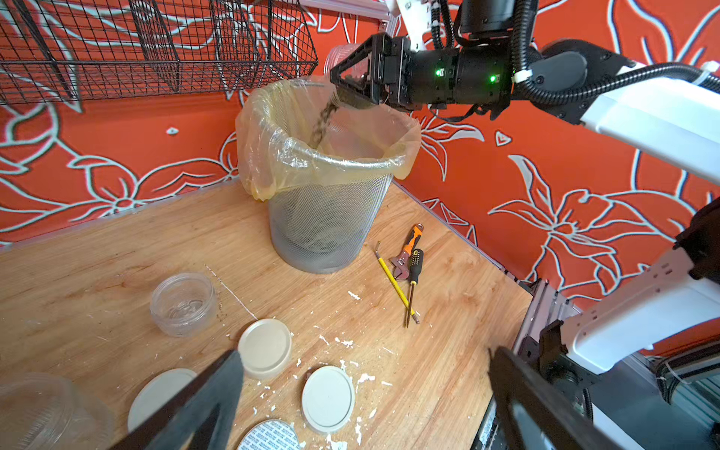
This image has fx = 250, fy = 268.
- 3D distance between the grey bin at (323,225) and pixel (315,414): 10.6 inches.
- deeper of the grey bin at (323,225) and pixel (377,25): Pixel (377,25).
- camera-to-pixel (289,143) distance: 12.7 inches.
